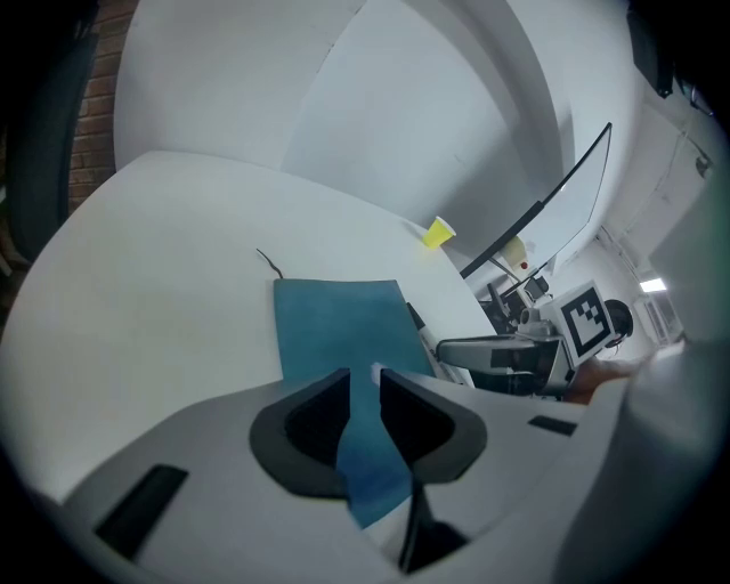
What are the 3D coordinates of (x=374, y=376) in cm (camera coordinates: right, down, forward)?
(0.9, 8.1, 14.9)

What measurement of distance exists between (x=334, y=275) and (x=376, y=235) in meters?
0.167

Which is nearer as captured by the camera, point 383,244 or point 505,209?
point 383,244

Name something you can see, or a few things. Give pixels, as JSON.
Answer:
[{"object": "bench", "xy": [147, 284]}]

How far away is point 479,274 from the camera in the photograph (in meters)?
1.544

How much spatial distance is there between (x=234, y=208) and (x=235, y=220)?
0.092 ft

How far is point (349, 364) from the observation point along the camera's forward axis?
0.477 ft

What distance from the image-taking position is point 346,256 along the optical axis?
0.787 ft

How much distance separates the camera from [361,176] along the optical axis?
525mm

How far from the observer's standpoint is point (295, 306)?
0.152 meters

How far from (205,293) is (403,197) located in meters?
0.715

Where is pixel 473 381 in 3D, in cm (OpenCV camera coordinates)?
(13.4, 11.2, 17.5)

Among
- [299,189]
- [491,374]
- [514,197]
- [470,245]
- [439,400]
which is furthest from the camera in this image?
[470,245]

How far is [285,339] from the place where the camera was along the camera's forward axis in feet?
0.428

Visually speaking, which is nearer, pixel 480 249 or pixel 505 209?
pixel 505 209

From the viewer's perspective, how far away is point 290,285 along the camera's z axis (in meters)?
0.161

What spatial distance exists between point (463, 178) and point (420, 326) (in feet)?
2.509

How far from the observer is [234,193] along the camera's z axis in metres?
0.192
